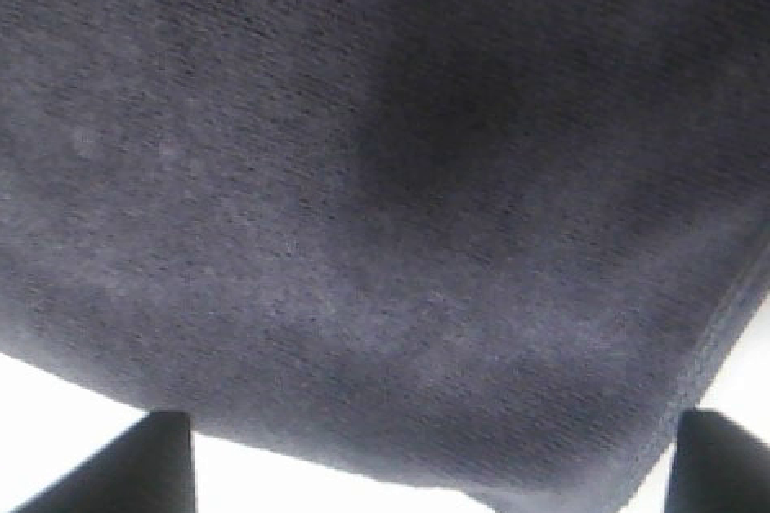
The end effector points straight at the towel at (399, 188) after shifting 0.5 cm to the left and 2.8 cm up.
The forward offset of the towel at (399, 188) from the gripper's fingertips along the gripper's axis is 5.2 cm.
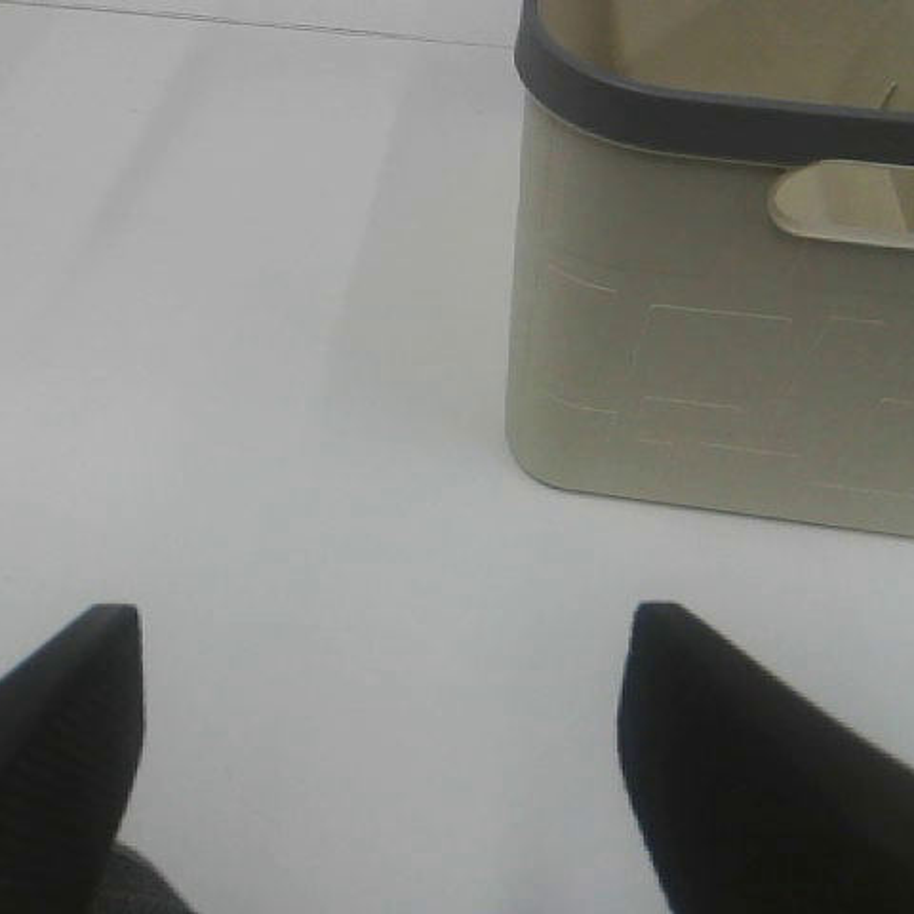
The forward offset of the beige basket at (741, 360) from the gripper's fingertips along the gripper's axis is 22.3 cm.
